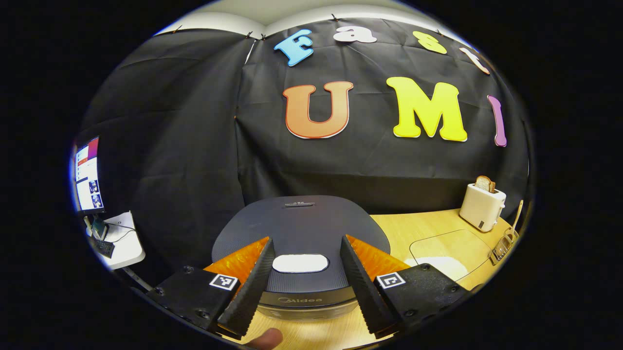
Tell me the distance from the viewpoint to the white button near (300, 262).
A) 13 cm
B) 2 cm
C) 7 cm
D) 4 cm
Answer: A)
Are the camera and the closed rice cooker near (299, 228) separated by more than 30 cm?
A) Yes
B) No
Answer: B)
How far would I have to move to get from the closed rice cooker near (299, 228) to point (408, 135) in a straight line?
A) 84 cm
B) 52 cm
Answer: B)
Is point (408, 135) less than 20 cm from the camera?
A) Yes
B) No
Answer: B)
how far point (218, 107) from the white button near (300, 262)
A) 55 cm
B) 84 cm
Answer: B)
